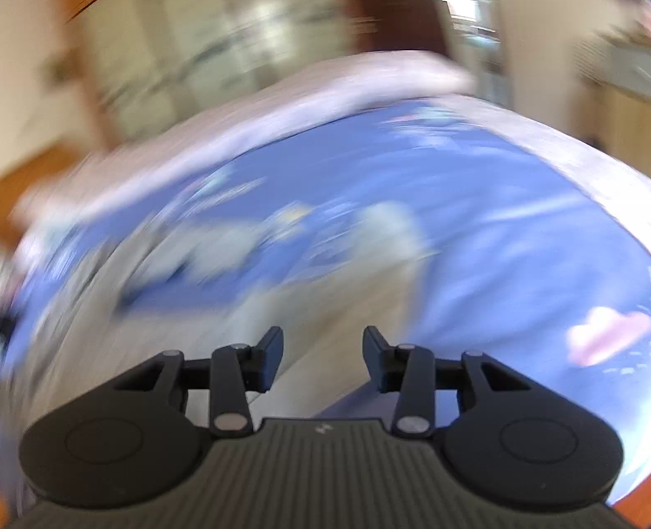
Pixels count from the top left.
Input: Need depth of the point at [555, 208] from the camera. I need it in cm. Write numbers in words.
Output: twenty-nine centimetres
Input: what depth is the point at [533, 282] at
I need it in cm. Write numbers in words.
Output: twenty-three centimetres
Input: Please tell me the depth of the point at [452, 462] as seen from the camera. I need it in cm. Write numbers in words.
Output: four centimetres
Input: Is the camera more than 110 centimetres away from the point at [255, 134]? Yes or no?
Output: no
Input: The point at [127, 165] is how far from the camera (cm)? Write numbers in words.
Output: one hundred twenty-two centimetres
Input: How far apart are the point at [255, 134] and the point at [127, 165] in real space, point to point (cm)? Write numbers in words.
Output: eighty-five centimetres
Input: From this vantage point, how far off is the point at [508, 57] (cm)? Write numbers in words.
Output: one hundred thirty centimetres
